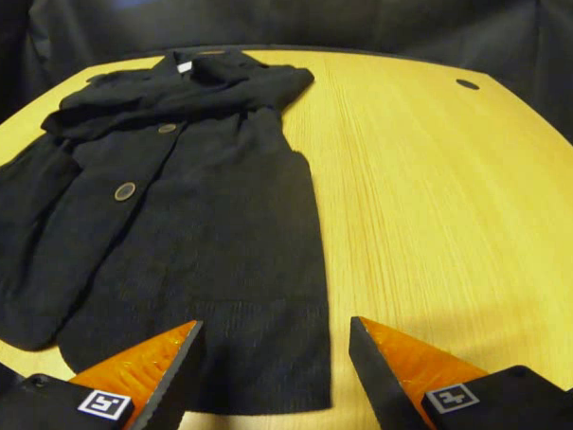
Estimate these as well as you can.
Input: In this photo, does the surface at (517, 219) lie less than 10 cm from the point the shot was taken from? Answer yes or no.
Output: no
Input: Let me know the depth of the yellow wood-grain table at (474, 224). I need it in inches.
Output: 9.8 in
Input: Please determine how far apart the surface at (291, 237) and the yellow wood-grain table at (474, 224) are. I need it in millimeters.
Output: 169 mm
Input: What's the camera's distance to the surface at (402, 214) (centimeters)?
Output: 25.7 cm
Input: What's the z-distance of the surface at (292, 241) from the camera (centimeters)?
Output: 23.1 cm
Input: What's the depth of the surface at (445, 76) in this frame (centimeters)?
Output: 58.5 cm
